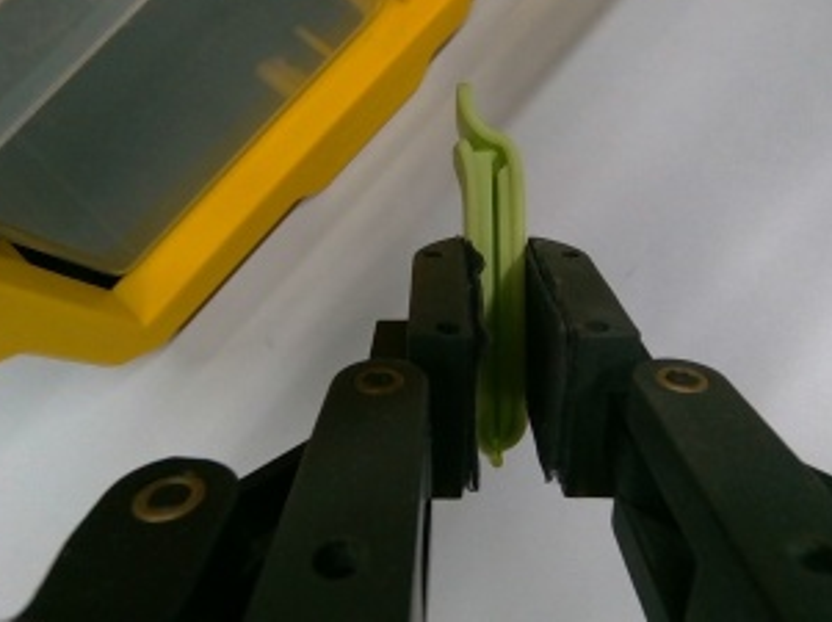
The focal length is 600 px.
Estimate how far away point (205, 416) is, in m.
0.181
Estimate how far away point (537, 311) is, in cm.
9.0
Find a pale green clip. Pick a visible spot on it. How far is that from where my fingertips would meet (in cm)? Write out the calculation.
Where the fingertips would meet: at (507, 330), depth ≈ 11.4 cm
Pale green clip: at (490, 172), depth ≈ 9.4 cm
Ahead = object depth − fingertip depth = 9.4 − 11.4 = -2.0 cm
Right of the fingertips ≈ -0.4 cm
Down from the fingertips ≈ -2.6 cm
Total distance = √(ahead² + right² + down²) = √((-2.0)² + (-0.4)² + (-2.6)²) = 3.3 cm
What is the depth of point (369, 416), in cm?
6.7
